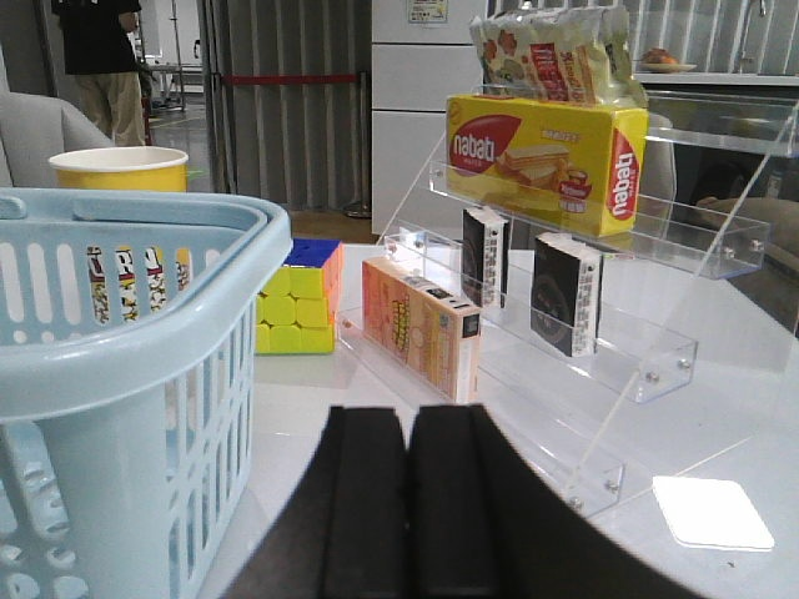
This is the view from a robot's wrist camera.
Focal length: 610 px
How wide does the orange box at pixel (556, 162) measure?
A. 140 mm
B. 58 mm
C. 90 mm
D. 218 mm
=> C. 90 mm
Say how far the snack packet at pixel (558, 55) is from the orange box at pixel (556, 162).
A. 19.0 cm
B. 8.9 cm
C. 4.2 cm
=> B. 8.9 cm
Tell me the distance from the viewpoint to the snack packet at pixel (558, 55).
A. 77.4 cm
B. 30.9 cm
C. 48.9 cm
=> C. 48.9 cm
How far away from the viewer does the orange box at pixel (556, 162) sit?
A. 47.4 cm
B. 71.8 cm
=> A. 47.4 cm
